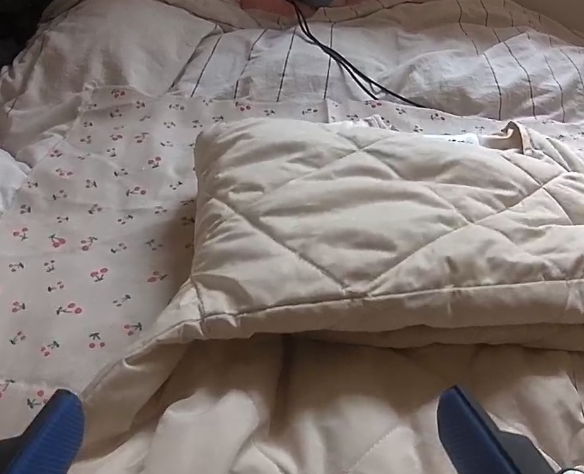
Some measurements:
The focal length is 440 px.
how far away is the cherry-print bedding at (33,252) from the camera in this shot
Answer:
11.9 inches, roughly.
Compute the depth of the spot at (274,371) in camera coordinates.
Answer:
7.5 inches from the camera.
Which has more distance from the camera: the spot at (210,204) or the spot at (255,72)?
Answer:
The spot at (255,72) is the more distant one.
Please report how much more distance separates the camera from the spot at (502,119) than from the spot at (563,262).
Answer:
11.1 inches more distance.
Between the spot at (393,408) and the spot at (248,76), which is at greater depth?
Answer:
the spot at (248,76)
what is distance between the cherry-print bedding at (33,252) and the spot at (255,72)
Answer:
That's roughly 13.5 inches.
